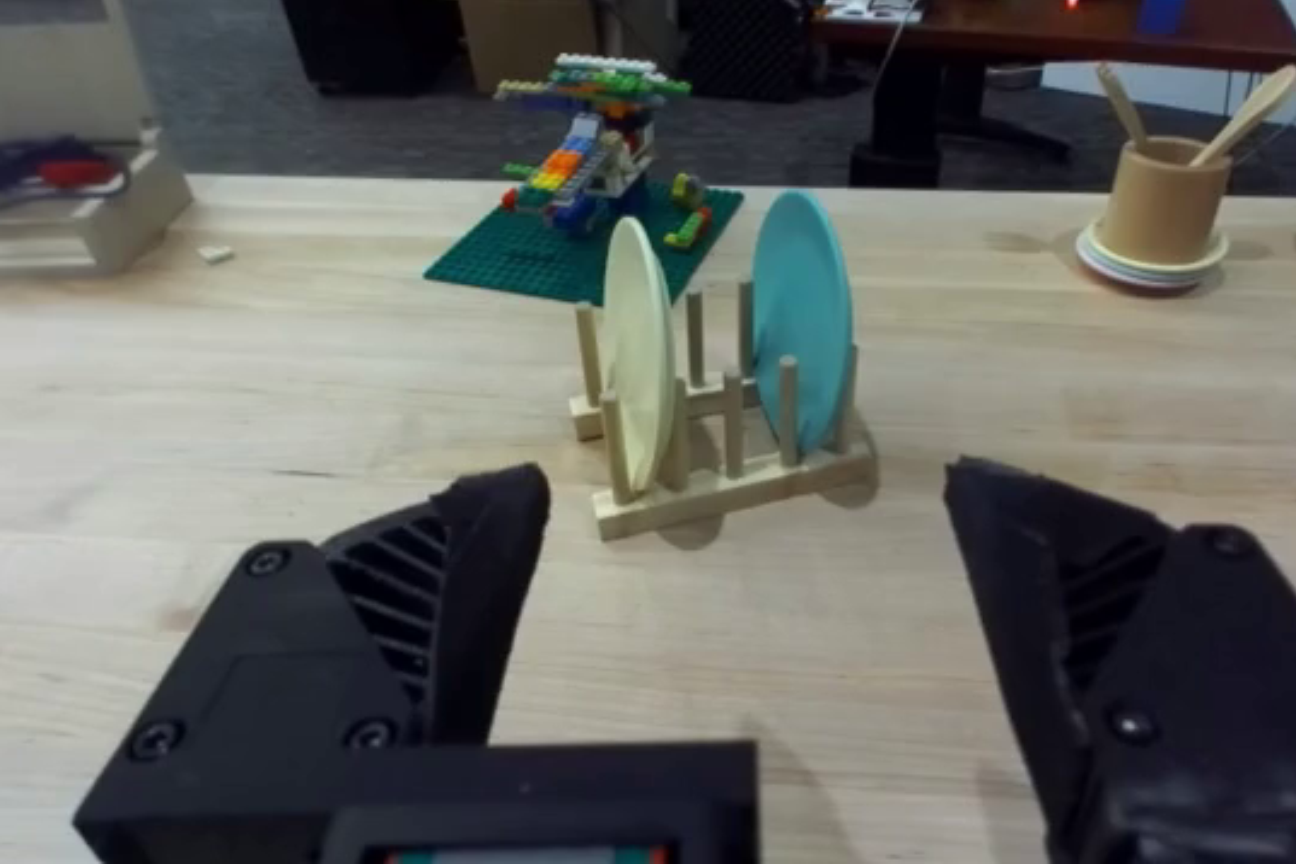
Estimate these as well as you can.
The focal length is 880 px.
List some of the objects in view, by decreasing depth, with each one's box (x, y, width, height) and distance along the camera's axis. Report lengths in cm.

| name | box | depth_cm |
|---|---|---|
| green lego baseplate | [425, 183, 318, 124] | 56.6 |
| colorful lego model | [495, 53, 195, 184] | 53.8 |
| tan cup | [1098, 138, 135, 127] | 49.5 |
| blue plate | [753, 191, 101, 263] | 37.8 |
| cream plate | [601, 217, 75, 275] | 35.4 |

